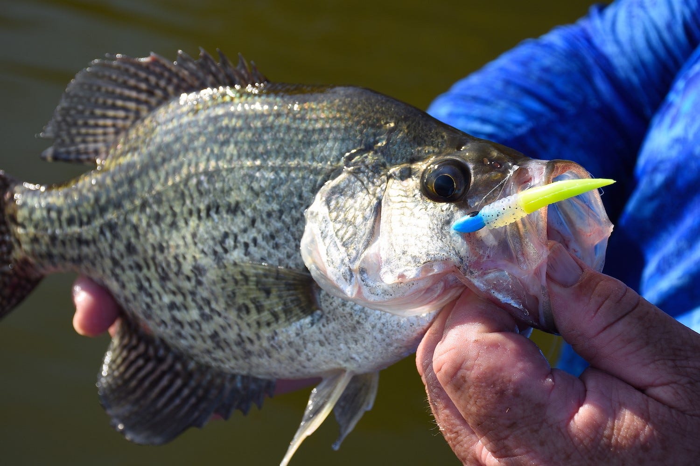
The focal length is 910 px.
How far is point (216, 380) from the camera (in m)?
0.385
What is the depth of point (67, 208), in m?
0.381
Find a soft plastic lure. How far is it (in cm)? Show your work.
Pixel: (526, 203)
Opposite edges: (452, 227), (613, 180)
Apparent size = sqrt((613 - 452)**2 + (227 - 180)**2) = 168 px
True size ~ 4.8 cm
Distance from the camera = focal length * true size / apparent size = 910 * 4.8 / 168 = 26.0 cm
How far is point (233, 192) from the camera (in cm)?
33.6
